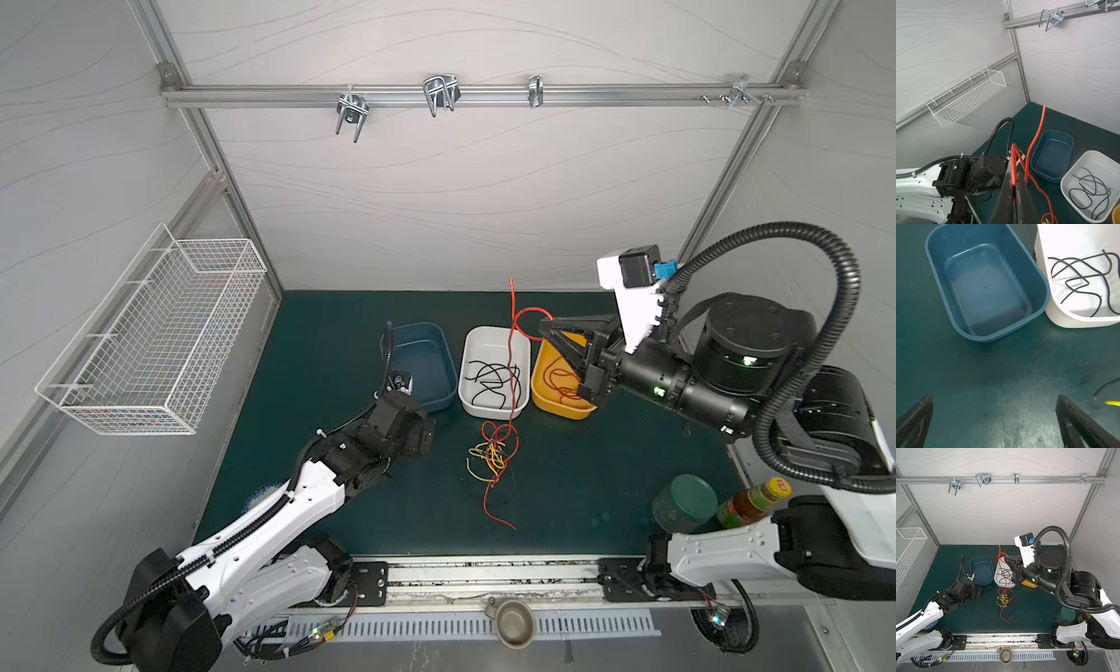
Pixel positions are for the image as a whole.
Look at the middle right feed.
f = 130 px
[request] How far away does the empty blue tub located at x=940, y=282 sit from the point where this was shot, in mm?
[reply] 199 mm
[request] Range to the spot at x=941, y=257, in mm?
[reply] 257 mm
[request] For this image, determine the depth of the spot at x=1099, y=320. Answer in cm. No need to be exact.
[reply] 20 cm
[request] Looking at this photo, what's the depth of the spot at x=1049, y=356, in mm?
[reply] 244 mm
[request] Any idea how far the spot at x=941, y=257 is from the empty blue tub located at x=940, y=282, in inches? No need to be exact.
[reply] 4 in
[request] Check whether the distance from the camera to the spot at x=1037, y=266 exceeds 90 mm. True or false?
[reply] true
